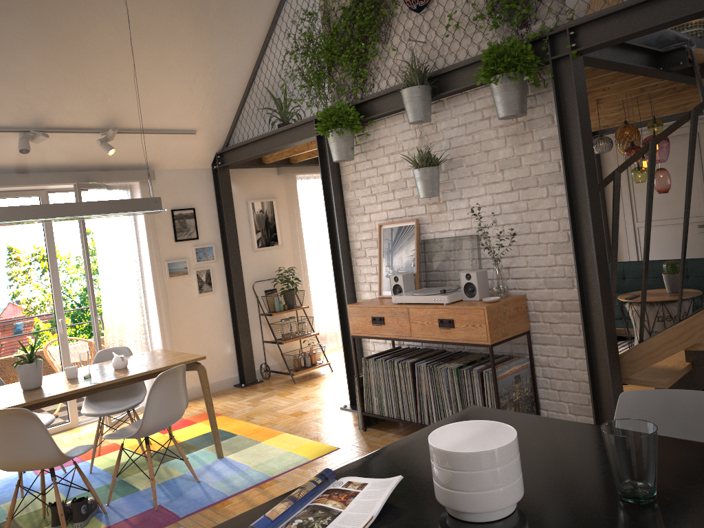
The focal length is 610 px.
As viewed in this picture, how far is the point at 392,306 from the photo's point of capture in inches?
166

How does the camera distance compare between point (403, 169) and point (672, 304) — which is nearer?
point (403, 169)

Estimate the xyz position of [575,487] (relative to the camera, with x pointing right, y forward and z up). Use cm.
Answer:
(47, 128, -52)

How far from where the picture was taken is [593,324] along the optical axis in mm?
3573

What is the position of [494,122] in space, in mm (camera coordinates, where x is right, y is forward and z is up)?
(932, 3979, 754)

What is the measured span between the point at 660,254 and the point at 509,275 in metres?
4.83

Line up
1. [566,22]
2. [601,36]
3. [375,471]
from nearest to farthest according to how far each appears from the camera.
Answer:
[375,471] → [601,36] → [566,22]

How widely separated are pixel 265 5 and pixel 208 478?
3.92 metres

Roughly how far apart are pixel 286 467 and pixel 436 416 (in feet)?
3.44

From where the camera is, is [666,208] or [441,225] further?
[666,208]

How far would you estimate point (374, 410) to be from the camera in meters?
4.49

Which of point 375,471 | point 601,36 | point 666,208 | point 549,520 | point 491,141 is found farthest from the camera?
point 666,208

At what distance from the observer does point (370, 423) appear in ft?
15.3

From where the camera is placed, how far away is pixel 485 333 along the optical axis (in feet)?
12.0

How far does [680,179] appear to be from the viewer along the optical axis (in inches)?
298

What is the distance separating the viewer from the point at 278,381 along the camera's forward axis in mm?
6549

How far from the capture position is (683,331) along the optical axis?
132 inches

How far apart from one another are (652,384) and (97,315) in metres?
4.49

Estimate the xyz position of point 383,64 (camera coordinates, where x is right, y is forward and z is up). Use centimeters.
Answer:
(24, 466, 133)

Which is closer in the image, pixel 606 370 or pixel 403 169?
pixel 606 370

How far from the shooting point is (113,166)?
586 centimetres

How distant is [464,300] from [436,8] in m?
2.02

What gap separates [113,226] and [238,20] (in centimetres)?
227
